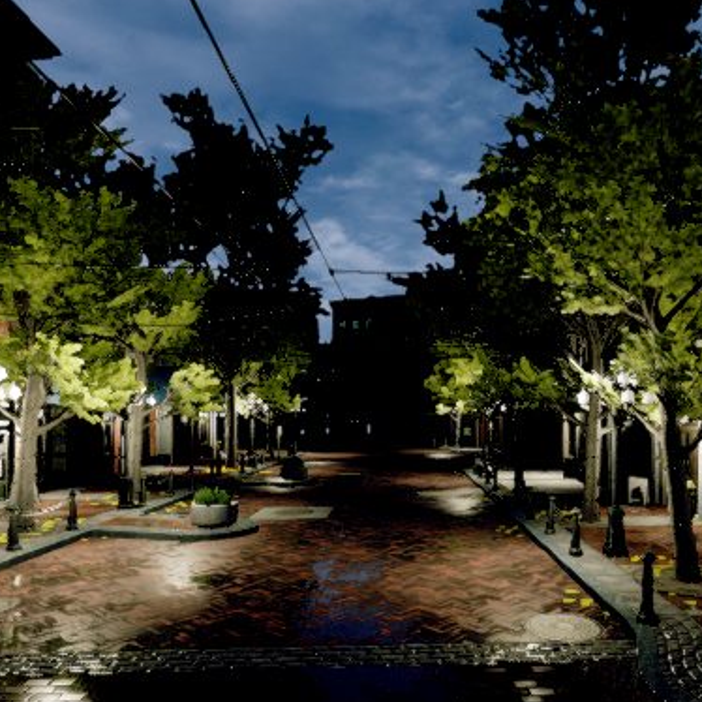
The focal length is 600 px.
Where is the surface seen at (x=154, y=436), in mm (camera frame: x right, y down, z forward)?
(-9861, 4545, 32900)

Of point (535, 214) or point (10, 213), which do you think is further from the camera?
point (10, 213)

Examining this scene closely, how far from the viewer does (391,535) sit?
1340 centimetres

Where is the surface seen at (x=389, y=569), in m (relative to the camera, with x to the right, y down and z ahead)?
(0.70, 3.89, 10.40)

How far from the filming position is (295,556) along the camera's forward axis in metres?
11.7

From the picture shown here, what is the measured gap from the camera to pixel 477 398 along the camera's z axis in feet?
62.0

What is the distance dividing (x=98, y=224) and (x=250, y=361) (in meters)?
15.1

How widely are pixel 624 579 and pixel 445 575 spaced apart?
296cm

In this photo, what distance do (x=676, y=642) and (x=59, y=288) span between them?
540 inches

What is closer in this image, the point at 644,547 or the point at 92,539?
the point at 644,547

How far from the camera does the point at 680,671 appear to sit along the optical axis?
556 cm

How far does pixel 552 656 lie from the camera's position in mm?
6247

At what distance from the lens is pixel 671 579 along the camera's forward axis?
8.57 metres

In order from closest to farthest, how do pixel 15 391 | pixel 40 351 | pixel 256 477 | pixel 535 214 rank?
1. pixel 535 214
2. pixel 15 391
3. pixel 40 351
4. pixel 256 477

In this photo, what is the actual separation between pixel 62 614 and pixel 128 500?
29.0 feet

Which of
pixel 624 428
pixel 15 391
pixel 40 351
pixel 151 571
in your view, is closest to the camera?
pixel 151 571

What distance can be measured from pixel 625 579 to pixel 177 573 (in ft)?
24.8

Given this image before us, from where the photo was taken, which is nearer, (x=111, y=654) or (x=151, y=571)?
(x=111, y=654)

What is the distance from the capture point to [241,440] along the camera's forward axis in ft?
203

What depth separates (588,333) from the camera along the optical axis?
14.0 meters

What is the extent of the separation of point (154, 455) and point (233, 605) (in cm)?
2553

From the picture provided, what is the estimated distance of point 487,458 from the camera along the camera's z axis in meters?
24.6

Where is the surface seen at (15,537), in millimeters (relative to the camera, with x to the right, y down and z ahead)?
(-6242, 3609, 12340)
